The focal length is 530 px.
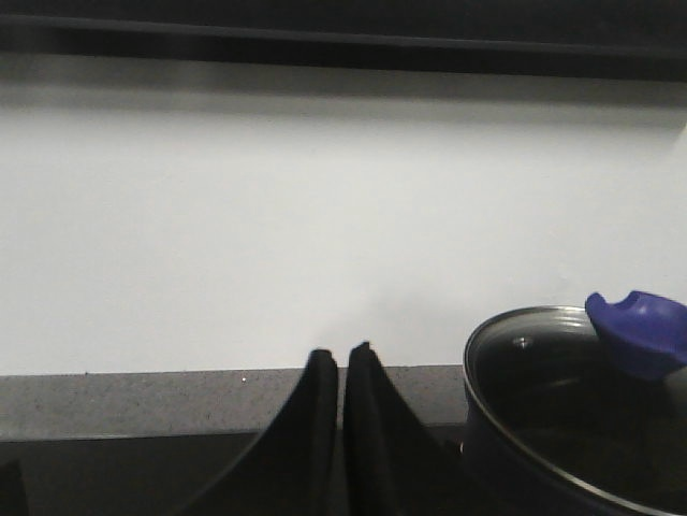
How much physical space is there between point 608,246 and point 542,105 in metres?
0.162

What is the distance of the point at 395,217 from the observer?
504 mm

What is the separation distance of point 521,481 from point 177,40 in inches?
13.37

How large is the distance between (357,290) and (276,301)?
0.081 metres

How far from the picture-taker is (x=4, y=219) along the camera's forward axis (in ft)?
1.512

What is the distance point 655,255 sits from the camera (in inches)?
21.52

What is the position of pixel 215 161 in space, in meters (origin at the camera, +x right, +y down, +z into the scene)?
(-0.113, -0.065, 0.464)

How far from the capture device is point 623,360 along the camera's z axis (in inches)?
10.11

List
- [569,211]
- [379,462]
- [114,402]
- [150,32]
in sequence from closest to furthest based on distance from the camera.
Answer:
[379,462] < [150,32] < [114,402] < [569,211]

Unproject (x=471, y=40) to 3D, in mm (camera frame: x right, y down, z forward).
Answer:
(97, -149, 405)

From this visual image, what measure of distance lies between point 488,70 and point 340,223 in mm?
185

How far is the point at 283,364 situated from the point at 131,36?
336 millimetres

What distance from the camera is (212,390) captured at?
506 millimetres

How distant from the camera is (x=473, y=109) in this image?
0.483 meters

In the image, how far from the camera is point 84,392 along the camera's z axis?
1.625 feet

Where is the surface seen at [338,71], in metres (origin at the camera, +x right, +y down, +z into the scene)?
(-0.005, -0.142, 0.455)

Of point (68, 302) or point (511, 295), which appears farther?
point (511, 295)

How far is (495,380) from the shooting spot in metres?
0.314

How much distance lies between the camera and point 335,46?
38.5 cm

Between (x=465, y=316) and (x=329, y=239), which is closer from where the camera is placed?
(x=329, y=239)

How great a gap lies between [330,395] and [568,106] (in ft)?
1.577

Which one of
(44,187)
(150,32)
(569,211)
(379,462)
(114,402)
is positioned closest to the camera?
(379,462)

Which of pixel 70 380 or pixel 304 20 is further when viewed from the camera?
pixel 70 380
